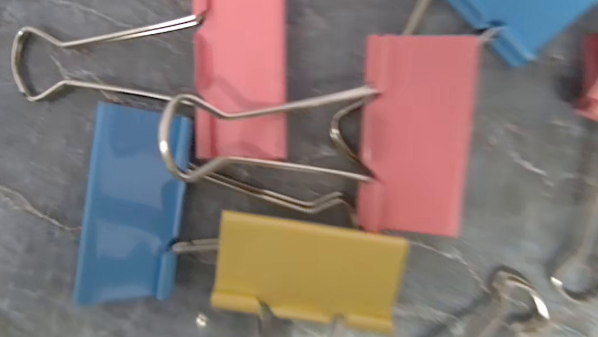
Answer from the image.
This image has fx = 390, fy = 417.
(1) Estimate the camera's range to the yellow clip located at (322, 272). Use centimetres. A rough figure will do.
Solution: ~11 centimetres
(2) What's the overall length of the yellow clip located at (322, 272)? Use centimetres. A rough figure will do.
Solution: ~5 centimetres
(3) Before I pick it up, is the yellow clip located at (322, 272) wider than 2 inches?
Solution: no
